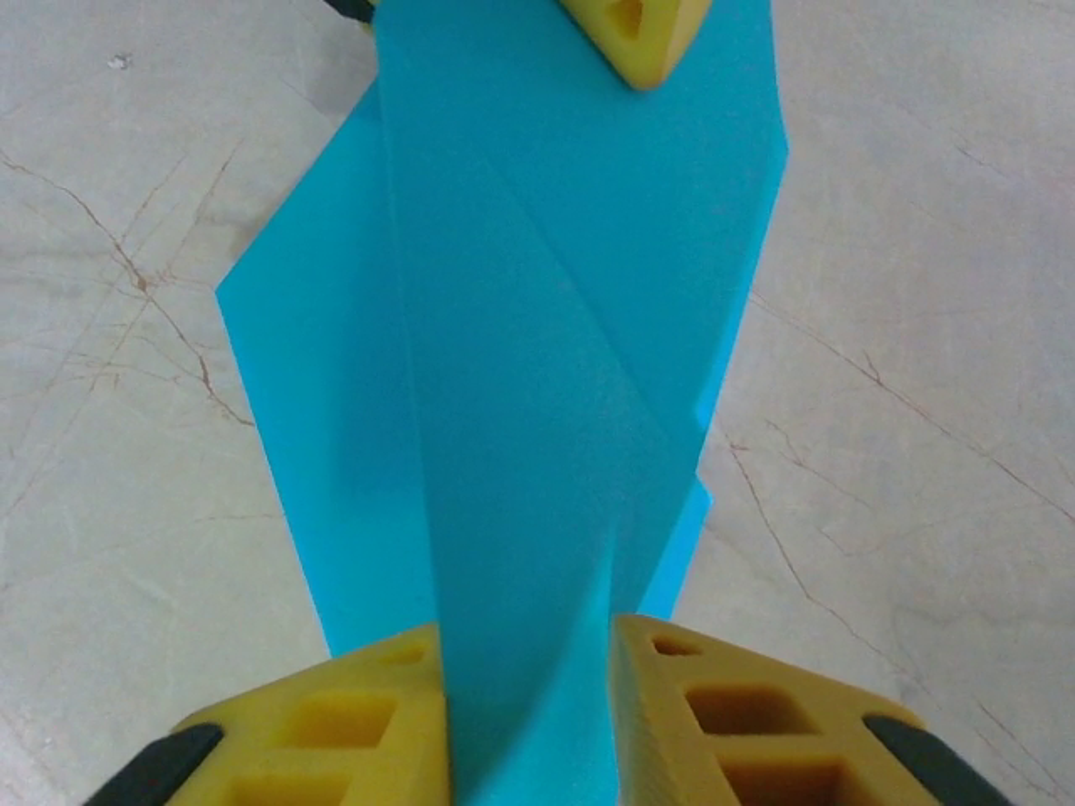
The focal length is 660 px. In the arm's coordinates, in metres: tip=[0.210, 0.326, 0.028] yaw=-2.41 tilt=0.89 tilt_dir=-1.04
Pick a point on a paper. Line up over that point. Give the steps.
Paper: at (538, 336)
Spot straight below the gripper: (540, 654)
Offset right in the picture ≈ -0.005 m
Offset up in the picture ≈ 0.038 m
Picture right, in the arm's axes = (cos(yaw), sin(yaw)) = (cos(-2.41), sin(-2.41)) = (-0.744, -0.668)
Picture up, in the arm's axes = (-sin(yaw), cos(yaw)) = (0.668, -0.744)
Move = offset right × picture right + offset up × picture up = -0.005 × (-0.744, -0.668) + 0.038 × (0.668, -0.744) = (0.029, -0.025) m
New position = tip + move = (0.210, 0.326) + (0.029, -0.025) = (0.239, 0.301) m
Distance to move = √(0.029² + (-0.025)²) = 0.038 m
Lined up to begin with (within 0.02 m)? 0.038 ≥ 0.02, so no
